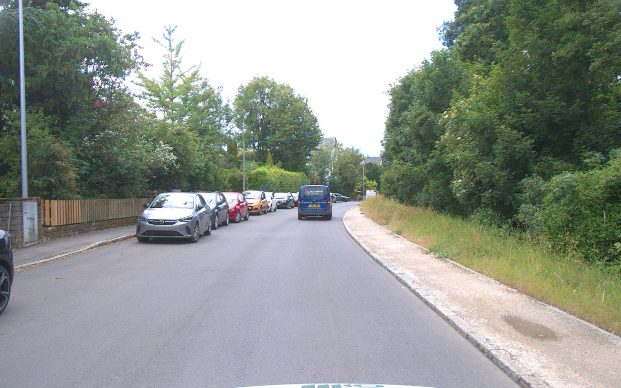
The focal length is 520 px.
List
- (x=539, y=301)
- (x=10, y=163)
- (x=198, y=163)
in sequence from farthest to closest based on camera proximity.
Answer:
1. (x=198, y=163)
2. (x=10, y=163)
3. (x=539, y=301)

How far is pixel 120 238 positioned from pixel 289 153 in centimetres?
5802

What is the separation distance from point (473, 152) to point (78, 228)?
12748 millimetres

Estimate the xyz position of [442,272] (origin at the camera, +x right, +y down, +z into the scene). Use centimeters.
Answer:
(239, 147, 986)

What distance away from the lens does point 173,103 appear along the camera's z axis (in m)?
38.7

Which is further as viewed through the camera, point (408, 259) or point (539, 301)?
point (408, 259)

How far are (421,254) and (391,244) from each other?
88.8 inches

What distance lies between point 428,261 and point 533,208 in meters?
3.55

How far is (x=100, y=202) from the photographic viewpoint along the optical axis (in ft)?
60.0

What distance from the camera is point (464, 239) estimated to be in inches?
463

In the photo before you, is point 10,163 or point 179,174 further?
point 179,174

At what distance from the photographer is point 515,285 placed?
819 cm

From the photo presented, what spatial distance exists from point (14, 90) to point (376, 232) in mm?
13508

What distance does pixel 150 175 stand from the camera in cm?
2394

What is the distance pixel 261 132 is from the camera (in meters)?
78.2

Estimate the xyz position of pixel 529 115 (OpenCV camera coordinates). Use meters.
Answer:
(5.95, -1.98, 14.50)

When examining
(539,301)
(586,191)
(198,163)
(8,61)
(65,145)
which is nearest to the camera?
(539,301)

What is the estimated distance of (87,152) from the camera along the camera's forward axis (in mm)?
18743

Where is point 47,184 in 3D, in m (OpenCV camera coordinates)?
(-7.99, -0.17, 15.54)

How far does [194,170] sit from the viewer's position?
30.3 meters

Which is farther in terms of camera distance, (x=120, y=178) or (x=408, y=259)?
(x=120, y=178)

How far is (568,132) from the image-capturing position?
14669 mm

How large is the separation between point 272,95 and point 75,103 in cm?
6161
